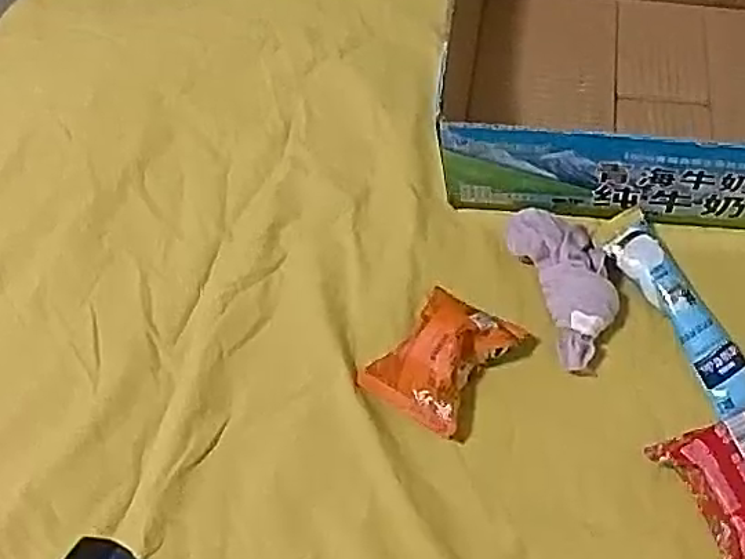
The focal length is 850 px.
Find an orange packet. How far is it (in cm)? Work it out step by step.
Position in the image: (444, 373)
Edges: (402, 413), (478, 309)
Apparent size = √((478 − 402)² + (413 − 309)²) = 129 px
Real size ≈ 8.3 cm
Distance from the camera = focal length × real size / apparent size = 850 × 8.3 / 129 = 54.7 cm
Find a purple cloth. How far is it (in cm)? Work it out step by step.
Position in the image: (566, 286)
Edges: (534, 208), (598, 346)
Apparent size = √((598 − 534)² + (346 − 208)²) = 152 px
Real size ≈ 10.7 cm
Distance from the camera = focal length × real size / apparent size = 850 × 10.7 / 152 = 59.8 cm
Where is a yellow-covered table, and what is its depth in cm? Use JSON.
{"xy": [237, 251], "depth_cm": 60.2}
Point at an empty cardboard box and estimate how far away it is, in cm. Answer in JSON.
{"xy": [669, 44], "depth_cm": 68.8}
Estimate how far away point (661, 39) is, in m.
0.69
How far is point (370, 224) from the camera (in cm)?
61.3
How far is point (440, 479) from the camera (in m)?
0.53
